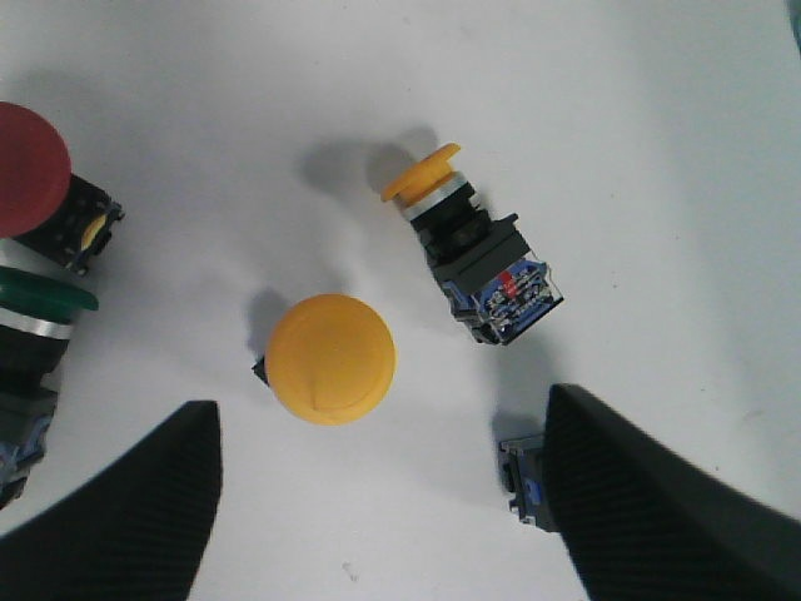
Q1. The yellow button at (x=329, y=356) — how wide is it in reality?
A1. 3.8 centimetres

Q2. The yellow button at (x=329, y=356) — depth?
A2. 18.3 centimetres

